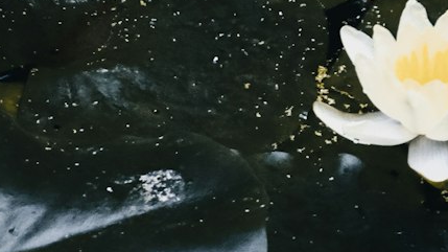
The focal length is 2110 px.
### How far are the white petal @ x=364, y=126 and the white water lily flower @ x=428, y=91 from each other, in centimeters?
about 4.5 cm

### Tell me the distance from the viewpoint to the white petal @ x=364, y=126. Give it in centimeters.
about 99.7 cm

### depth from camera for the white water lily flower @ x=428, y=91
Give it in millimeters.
about 968 mm

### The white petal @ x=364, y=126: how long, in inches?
about 1.9 in

